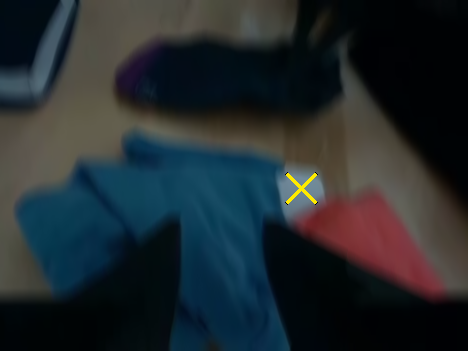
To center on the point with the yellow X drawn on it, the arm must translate right.
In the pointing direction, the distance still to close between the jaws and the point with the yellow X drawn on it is 0.072 m.
